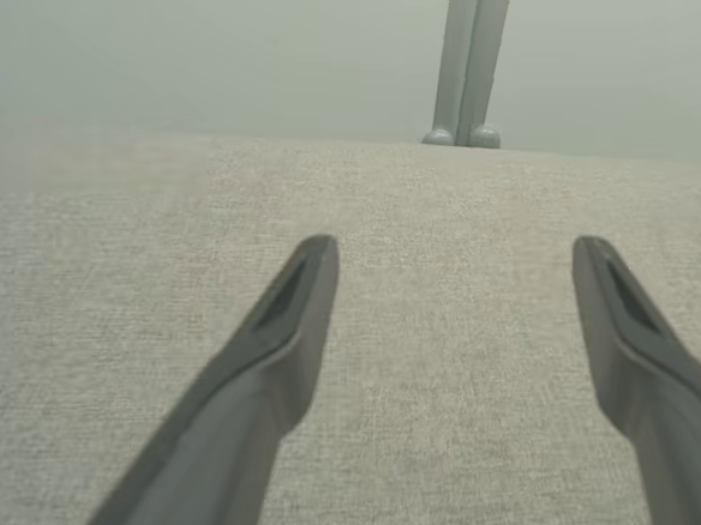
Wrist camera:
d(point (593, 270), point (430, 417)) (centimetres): 13.2
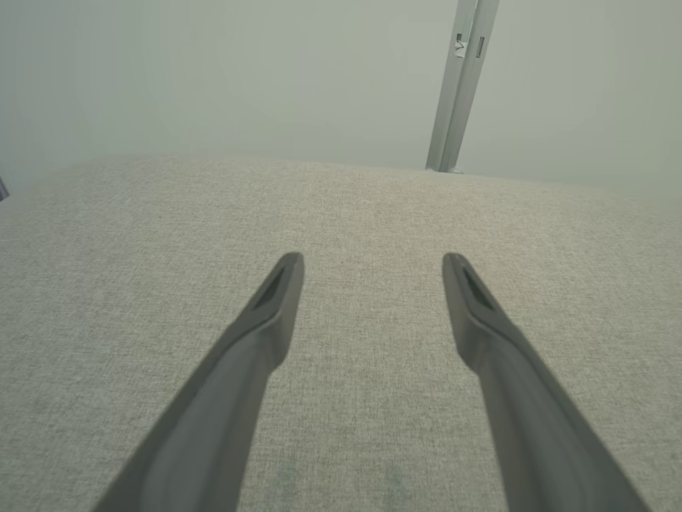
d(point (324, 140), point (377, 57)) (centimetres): 18.8
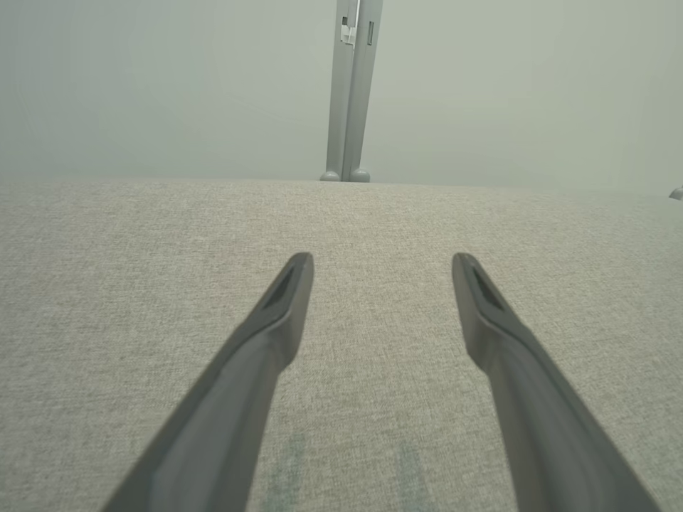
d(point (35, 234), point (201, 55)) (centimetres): 41.3
